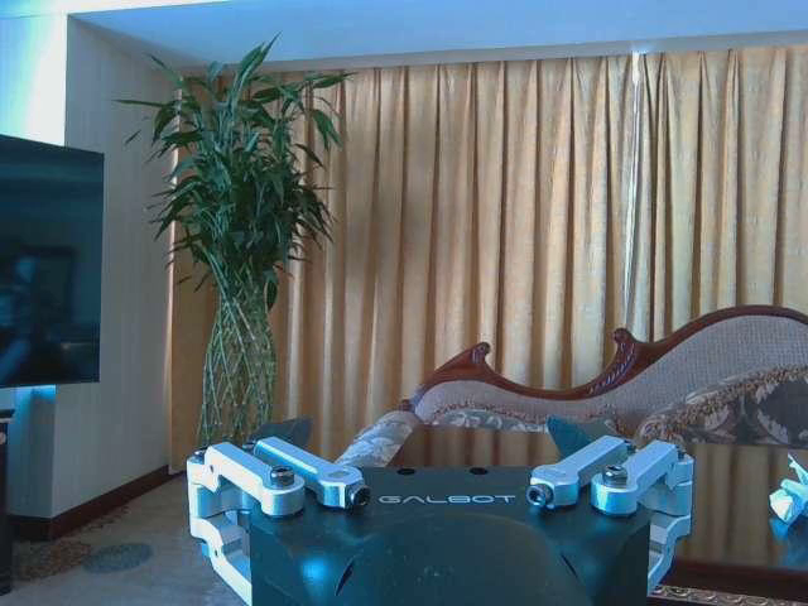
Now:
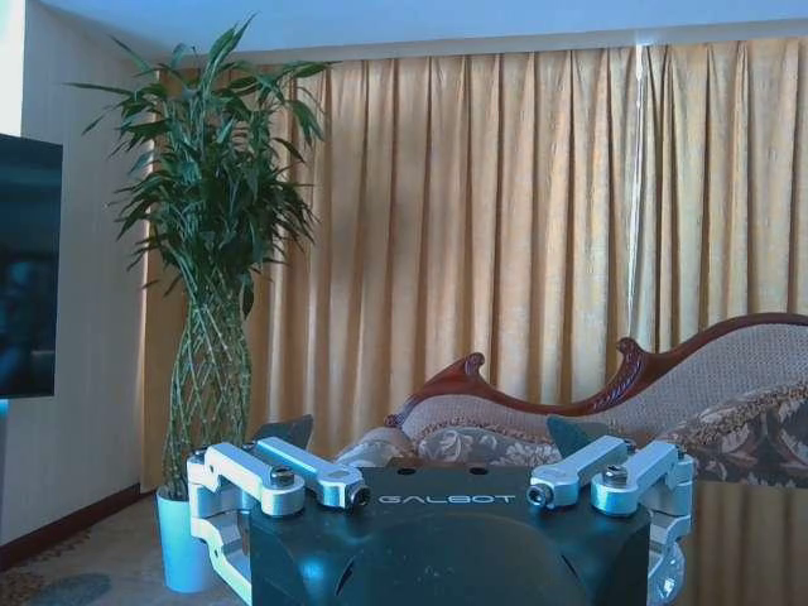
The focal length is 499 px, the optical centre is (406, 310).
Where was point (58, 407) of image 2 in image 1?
[100, 392]
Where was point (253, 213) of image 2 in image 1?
[277, 215]
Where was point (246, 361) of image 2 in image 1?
[271, 350]
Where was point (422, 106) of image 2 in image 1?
[431, 111]
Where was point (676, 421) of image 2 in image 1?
[664, 403]
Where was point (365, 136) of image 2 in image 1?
[377, 141]
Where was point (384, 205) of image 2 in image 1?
[395, 204]
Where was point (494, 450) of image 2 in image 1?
[499, 429]
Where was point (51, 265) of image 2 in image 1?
[95, 263]
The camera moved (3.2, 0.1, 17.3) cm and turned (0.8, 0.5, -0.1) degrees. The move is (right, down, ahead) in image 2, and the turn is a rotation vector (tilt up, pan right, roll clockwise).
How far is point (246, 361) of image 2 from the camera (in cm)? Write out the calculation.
In image 1: (271, 350)
Lens distortion: small
With the camera's turn undone = (271, 350) rotated by (-0.8, -0.5, 0.1) degrees = (266, 357)
Parallax in x = 266 - 246 = 20 px
Pixels from centre = 266 - 406 = -140 px
Depth = (focal length × move right - pixels from centre × move ahead) / parallax = (499 × 3.2 - (-140) × 17.3) / 20 = (1596.8 - (-2422)) / 20 = 4018.8 / 20 = 200.9 cm
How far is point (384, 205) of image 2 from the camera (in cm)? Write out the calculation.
In image 1: (395, 204)
Lens distortion: small
With the camera's turn undone = (395, 204) rotated by (-0.8, -0.5, 0.1) degrees = (391, 211)
Parallax in x = 391 - 384 = 7 px, too small to triangulate
Depth by eye ≈ 252.5 cm
